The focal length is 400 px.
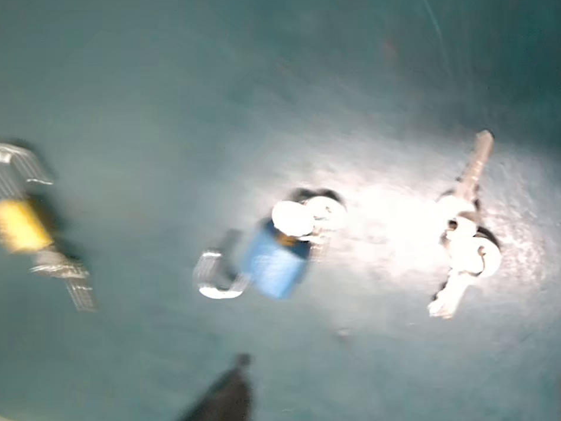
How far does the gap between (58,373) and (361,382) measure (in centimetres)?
21.1

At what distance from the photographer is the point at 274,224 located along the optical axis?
0.592 feet

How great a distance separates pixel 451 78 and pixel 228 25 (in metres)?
0.09

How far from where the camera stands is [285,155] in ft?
0.55

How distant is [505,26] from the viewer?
0.11 metres

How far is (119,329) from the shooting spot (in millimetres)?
270

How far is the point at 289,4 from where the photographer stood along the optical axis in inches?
5.61

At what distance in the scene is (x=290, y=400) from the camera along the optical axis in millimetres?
226

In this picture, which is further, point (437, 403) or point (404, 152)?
point (437, 403)

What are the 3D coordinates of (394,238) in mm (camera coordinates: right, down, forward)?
(46, 11, 157)

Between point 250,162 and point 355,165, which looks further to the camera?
point 250,162

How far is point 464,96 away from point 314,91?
0.06m

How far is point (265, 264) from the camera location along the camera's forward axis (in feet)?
0.59

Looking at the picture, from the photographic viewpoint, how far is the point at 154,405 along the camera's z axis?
28.5 centimetres

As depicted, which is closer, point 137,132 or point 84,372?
point 137,132

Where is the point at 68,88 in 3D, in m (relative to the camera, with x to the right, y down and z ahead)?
(-0.091, -0.053, 0.214)

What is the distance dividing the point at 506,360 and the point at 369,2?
14.2 centimetres

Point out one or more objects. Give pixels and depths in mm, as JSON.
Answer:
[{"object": "blue padlock", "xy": [275, 263], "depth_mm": 178}, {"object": "loose keys", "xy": [463, 232], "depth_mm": 138}]
